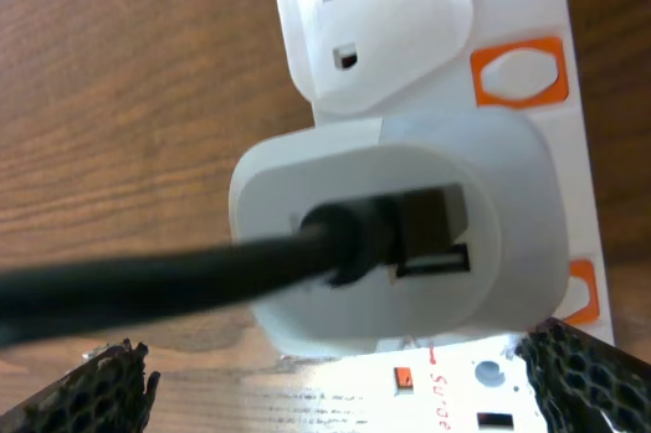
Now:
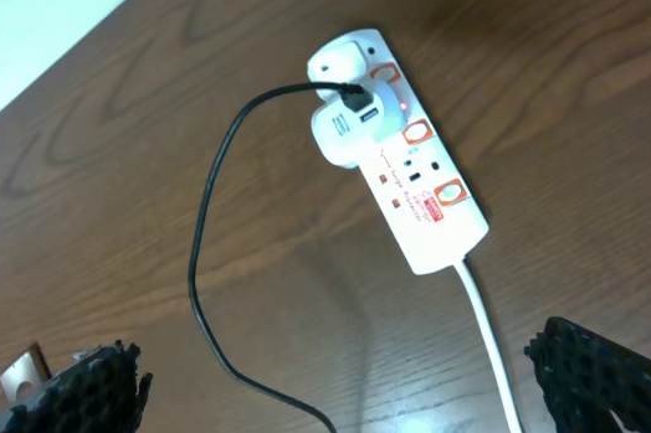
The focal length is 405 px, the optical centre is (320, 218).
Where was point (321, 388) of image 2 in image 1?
out of view
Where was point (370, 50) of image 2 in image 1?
out of view
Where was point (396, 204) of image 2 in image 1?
out of view
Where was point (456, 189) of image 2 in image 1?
out of view
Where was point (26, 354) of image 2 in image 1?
out of view
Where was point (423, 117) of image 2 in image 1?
[588, 255]
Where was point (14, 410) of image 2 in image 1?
on the gripper
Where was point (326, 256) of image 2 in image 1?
[235, 416]
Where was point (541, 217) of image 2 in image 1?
out of view
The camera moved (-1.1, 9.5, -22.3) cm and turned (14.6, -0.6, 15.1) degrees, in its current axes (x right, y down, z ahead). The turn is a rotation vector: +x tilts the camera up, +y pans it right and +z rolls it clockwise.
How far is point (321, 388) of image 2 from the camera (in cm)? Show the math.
Same point in image 1: out of view, so can't triangulate
Estimated depth: about 36.3 cm
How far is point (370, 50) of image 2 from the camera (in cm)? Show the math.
Same point in image 1: out of view, so can't triangulate
Estimated depth: about 32.7 cm
